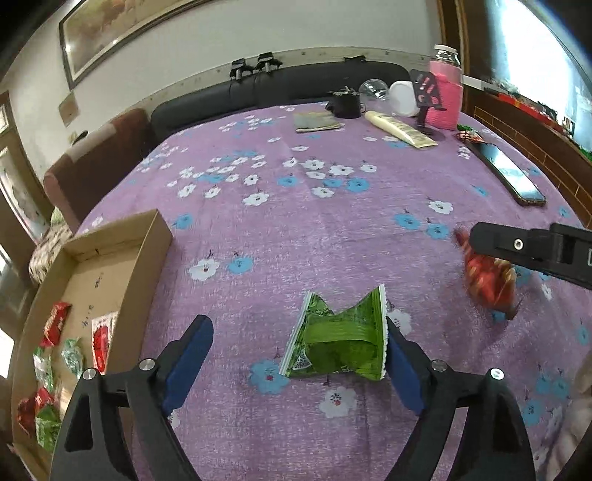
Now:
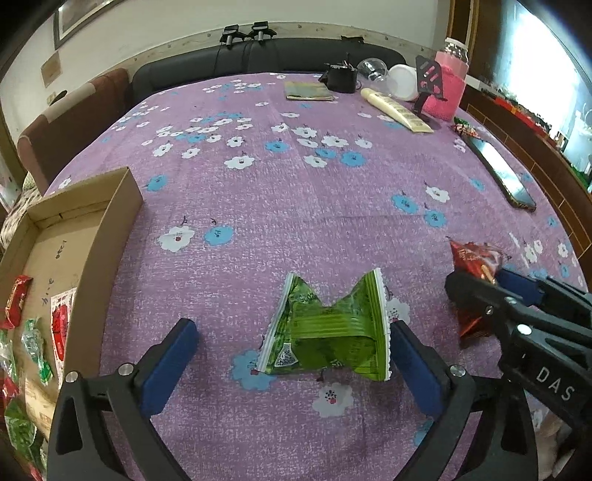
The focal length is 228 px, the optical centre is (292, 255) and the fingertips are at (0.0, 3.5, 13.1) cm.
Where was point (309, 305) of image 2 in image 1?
[323, 317]
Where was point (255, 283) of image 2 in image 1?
[271, 304]
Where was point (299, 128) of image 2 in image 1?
[307, 161]
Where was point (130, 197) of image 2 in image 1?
[161, 235]
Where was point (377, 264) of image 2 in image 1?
[380, 280]
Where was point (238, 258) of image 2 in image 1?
[257, 284]
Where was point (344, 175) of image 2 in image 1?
[350, 202]
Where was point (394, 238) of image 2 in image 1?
[396, 255]
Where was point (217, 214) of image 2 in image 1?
[238, 247]
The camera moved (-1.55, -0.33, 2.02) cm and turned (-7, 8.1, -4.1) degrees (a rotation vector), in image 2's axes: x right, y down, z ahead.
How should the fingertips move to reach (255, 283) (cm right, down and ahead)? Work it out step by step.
In image 1: (271, 304)
Lens distortion: small
Without the rotation = (271, 304) rotated by (7, -8.1, 4.1) degrees = (236, 273)
Shift in x = 236 - 255 = -19 px
Pixels from centre = 236 - 292 = -56 px
Depth = (focal length * move right - pixels from centre * move ahead) / shift = (228 * (-1.55) - (-56) * 2.02) / (-19) = (-353.4 - (-113.12)) / (-19) = -240.28 / (-19) = 12.6 cm
Right of the camera = (x - centre x) * depth / focal length = (255 - 292) * 12.6 / 228 = -2.0 cm
Down from the camera = (y - centre y) * depth / focal length = (283 - 255) * 12.6 / 228 = 1.5 cm
Offset = (right, down, depth) - fingertips = (-2.0, 1.5, 12.6) - (0.0, 3.5, 13.1) = (-2.0, -2.0, -0.5) cm
Would the fingertips close on that exact spot? no
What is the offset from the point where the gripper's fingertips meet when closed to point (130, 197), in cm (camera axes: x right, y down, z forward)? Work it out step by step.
In image 1: (161, 235)
Lens distortion: too large to triangulate
Depth: about 14.5 cm
Right of the camera: about -13.0 cm
Down from the camera: about -4.7 cm
Offset = (right, down, depth) - fingertips = (-13.0, -4.7, 14.5) - (0.0, 3.5, 13.1) = (-13.0, -8.2, 1.4) cm
Would the fingertips close on that exact spot? no
